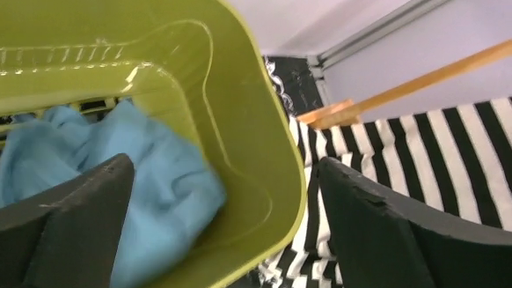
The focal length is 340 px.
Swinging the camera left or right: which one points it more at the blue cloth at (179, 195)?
Left

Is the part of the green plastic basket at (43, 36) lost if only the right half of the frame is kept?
Yes

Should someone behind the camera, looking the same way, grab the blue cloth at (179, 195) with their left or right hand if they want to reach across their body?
Right

